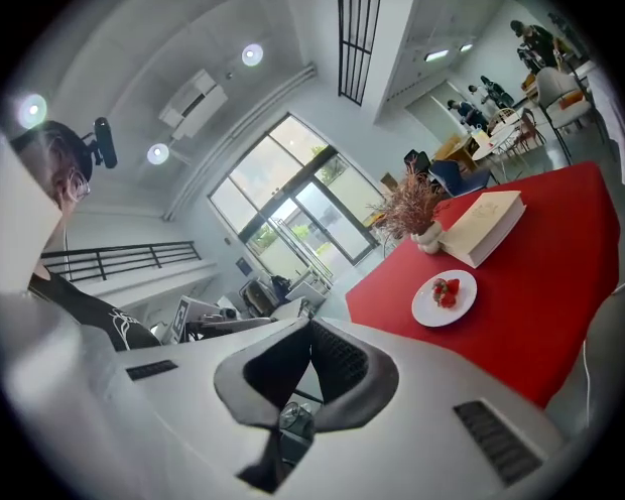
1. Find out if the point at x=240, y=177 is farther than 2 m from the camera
yep
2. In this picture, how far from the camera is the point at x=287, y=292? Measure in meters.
3.39 m
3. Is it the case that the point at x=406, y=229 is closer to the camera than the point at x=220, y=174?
yep
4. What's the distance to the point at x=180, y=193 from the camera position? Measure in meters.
3.37 m
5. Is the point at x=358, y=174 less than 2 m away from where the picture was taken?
nope
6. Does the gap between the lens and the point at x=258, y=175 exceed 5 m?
nope
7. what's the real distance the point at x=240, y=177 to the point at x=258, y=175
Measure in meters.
0.56 m
